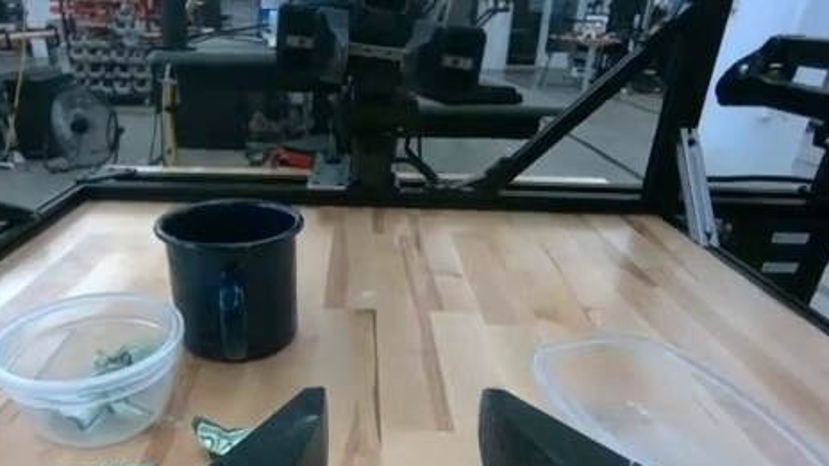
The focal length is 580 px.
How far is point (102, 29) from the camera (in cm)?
339.9
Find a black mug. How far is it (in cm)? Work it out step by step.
Location: (211, 254)
Opposite edges: (170, 281), (295, 281)
Apparent size = 295 - 170 = 125 px
True size: about 8.7 cm
Depth = focal length * true size / apparent size = 580 * 8.7 / 125 = 40.4 cm
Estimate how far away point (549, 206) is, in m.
0.733
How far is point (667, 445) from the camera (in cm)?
35.0
